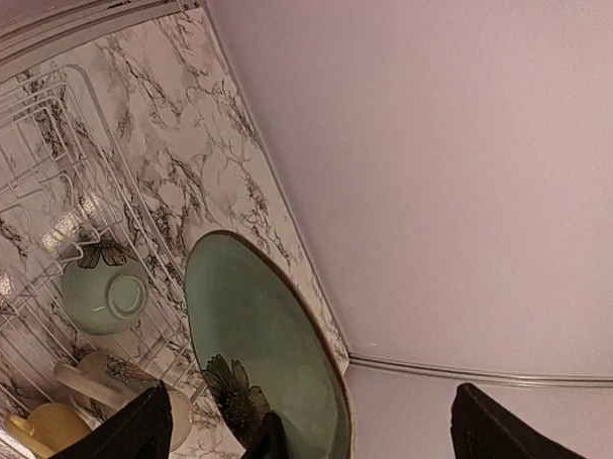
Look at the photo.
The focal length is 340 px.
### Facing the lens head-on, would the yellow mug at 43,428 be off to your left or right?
right

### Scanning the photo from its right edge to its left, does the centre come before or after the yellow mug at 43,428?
before

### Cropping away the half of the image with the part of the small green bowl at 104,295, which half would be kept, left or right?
right

